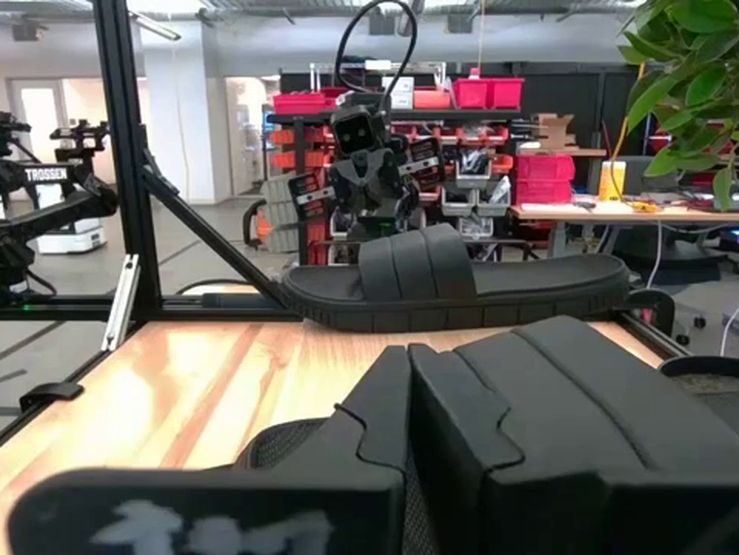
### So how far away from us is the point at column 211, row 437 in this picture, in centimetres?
Roughly 46 centimetres

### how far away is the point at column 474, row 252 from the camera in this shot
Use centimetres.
Roughly 222 centimetres

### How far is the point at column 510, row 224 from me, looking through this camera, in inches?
Roughly 87 inches

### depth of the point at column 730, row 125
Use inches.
Roughly 12 inches

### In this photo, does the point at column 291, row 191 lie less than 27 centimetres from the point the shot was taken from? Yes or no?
No

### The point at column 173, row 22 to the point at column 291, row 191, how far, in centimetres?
Roughly 461 centimetres

